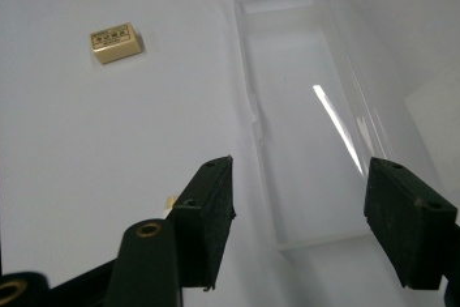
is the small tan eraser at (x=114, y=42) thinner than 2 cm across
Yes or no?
no
